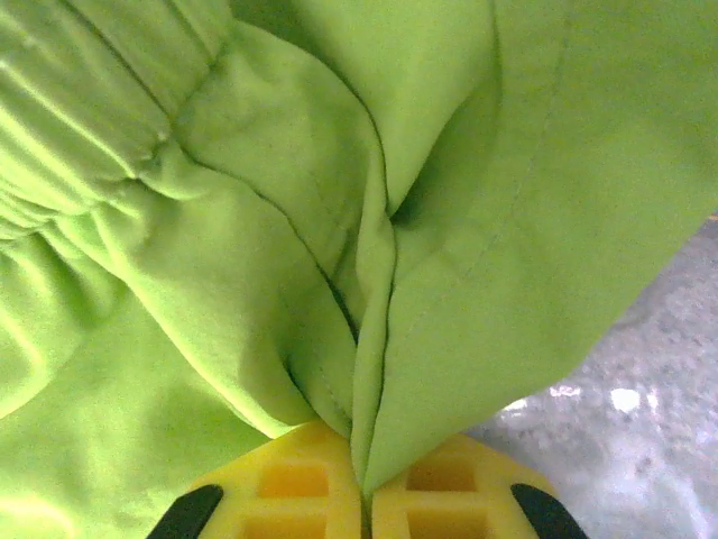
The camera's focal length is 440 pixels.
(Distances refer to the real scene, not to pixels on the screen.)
What's the length of the vector from pixel column 140, row 256 to pixel column 266, row 120?
3.4 centimeters.
What's the length of the vector from pixel column 691, row 166 to pixel column 405, row 332?
5.4 centimeters.
What's the length of the vector from pixel column 654, row 245 to pixel column 203, row 275?
7.8 centimeters.
Where along the depth axis is pixel column 266, row 120, counting from the camera?
8.4 centimeters.
